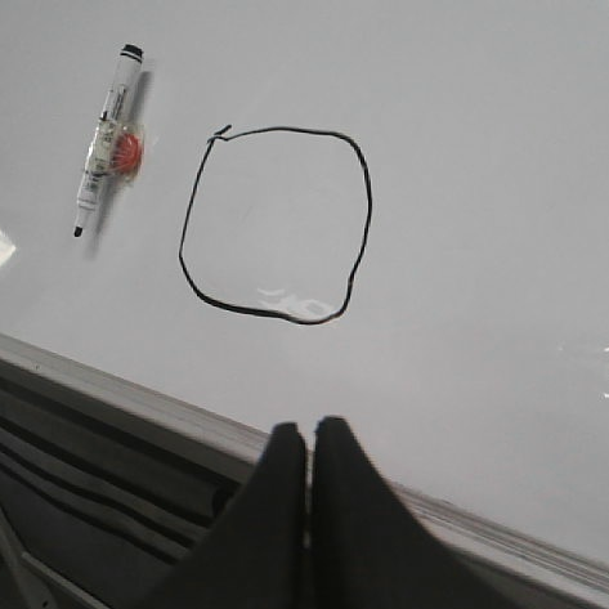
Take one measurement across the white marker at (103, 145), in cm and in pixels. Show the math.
Physical span ≈ 13.9 cm
Endpoints: (78, 235), (132, 45)
Span in pixels = √((132 - 78)² + (235 - 45)²) = 198 px
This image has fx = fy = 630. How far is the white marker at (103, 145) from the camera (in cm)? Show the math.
Distance = focal length × physical span / span in pixels = 630 × 13.9 / 198 = 44.2 cm
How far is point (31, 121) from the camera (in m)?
0.52
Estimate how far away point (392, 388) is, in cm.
33.6
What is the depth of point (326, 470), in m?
0.09
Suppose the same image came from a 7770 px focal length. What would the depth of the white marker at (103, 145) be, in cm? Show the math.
Distance = focal length × physical span / span in pixels = 7770 × 13.9 / 198 = 545.5 cm
